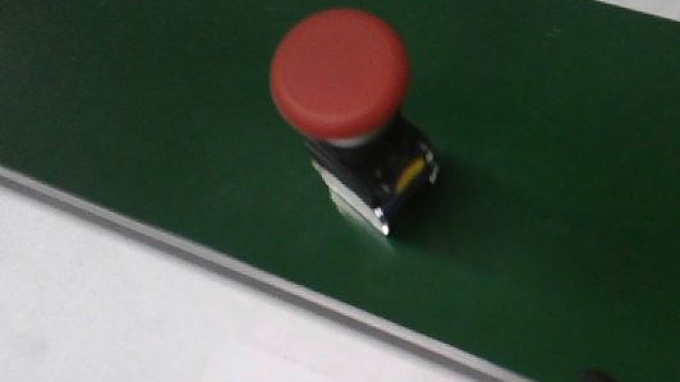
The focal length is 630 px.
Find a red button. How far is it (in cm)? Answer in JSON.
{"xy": [339, 70], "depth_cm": 16.0}
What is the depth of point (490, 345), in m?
0.218
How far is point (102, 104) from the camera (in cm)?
26.5
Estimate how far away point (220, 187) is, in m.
0.247
